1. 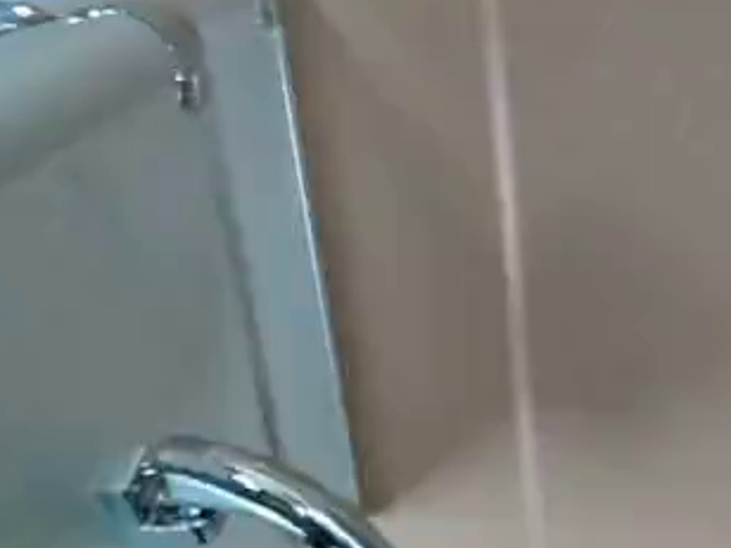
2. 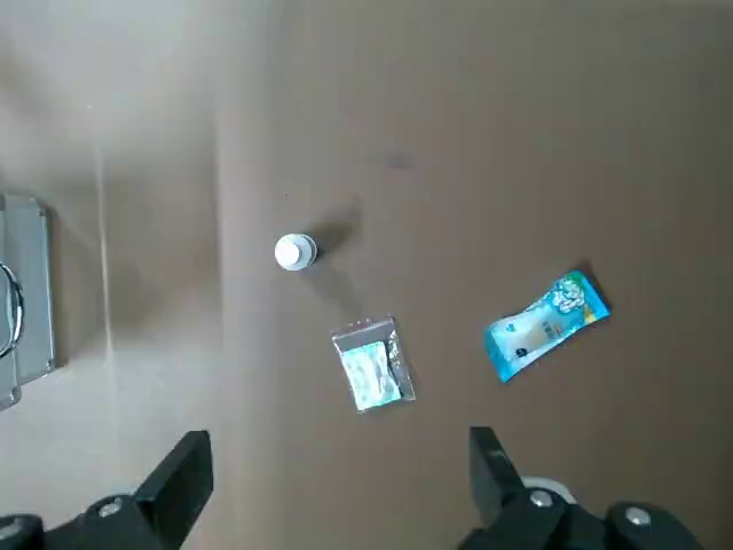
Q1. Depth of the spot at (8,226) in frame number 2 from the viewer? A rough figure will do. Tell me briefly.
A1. About 55 centimeters from the camera.

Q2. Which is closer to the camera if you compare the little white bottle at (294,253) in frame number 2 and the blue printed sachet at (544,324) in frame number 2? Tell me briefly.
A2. The little white bottle, I think.

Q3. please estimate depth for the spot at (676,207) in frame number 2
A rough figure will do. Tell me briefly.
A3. I'd say 59 centimeters.

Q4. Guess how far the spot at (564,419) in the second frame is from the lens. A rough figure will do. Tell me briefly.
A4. The depth is 63 centimeters.

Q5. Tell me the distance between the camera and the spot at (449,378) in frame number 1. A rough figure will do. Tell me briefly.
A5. That's 36 centimeters.

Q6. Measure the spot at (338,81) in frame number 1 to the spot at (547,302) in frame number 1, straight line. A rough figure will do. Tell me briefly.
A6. About 11 centimeters.

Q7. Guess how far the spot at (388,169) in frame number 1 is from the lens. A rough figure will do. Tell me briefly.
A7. Estimated at 34 centimeters.

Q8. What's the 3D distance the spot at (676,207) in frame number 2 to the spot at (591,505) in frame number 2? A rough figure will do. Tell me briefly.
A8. That's roughly 44 centimeters.

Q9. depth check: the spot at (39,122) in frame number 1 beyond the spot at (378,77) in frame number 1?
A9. No.

